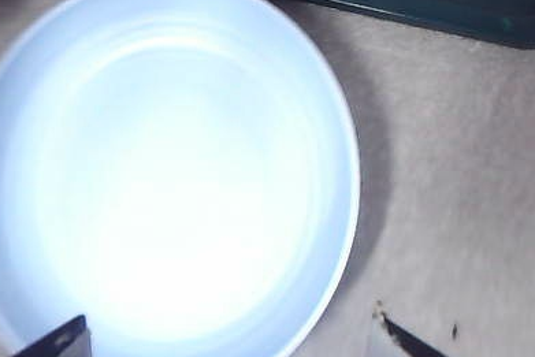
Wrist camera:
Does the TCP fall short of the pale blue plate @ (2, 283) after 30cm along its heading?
no

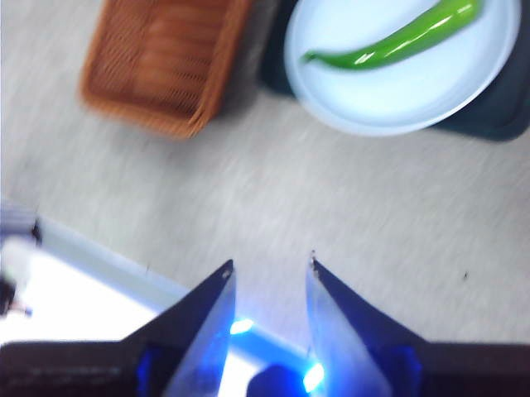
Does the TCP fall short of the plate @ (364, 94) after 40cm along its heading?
no

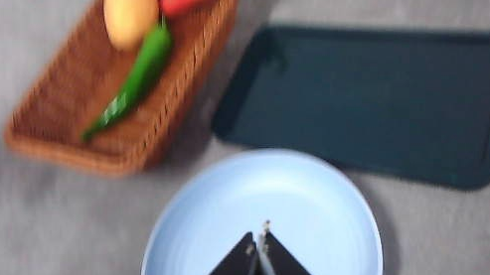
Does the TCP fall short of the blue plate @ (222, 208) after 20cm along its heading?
yes

